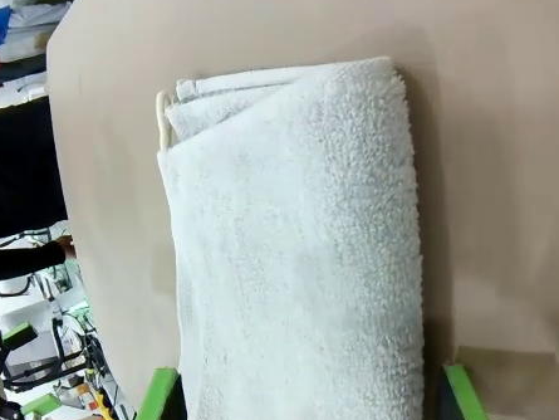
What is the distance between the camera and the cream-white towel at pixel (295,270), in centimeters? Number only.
16.0

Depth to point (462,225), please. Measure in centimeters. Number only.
12.8

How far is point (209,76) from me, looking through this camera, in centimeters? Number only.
22.9

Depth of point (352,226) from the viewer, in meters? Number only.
0.137

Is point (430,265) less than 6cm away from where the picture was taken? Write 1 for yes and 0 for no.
0

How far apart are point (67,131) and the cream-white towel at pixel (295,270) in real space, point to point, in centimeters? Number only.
53.0

